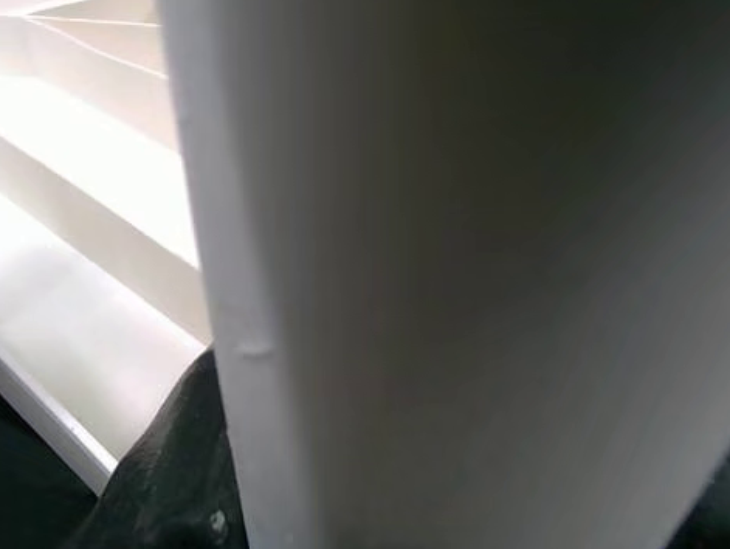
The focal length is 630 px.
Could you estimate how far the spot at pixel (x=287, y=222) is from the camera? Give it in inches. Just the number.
2.2

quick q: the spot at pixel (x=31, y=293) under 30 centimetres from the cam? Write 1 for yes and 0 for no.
1

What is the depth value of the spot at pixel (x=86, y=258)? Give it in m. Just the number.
0.219

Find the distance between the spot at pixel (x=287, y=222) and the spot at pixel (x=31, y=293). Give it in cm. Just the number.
18.0

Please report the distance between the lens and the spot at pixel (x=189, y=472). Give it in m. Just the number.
0.062

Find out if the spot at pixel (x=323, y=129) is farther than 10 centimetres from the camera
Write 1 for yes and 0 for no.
0

